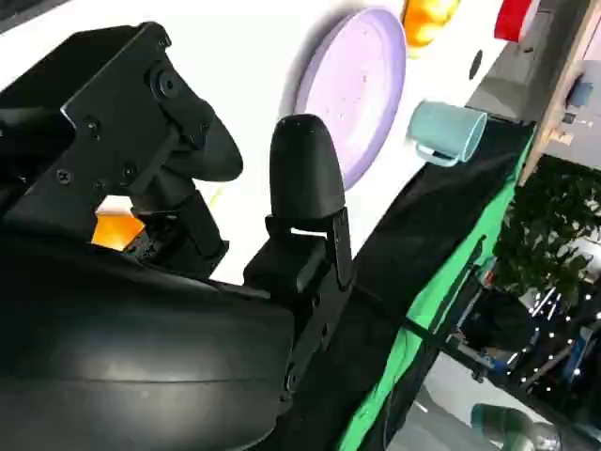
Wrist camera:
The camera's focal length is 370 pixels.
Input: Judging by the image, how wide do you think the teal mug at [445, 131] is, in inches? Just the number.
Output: 4.6
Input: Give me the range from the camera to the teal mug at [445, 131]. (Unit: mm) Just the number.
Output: 543
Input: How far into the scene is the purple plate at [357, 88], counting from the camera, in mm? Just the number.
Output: 400
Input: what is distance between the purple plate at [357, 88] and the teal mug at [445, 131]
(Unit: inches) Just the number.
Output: 8.3
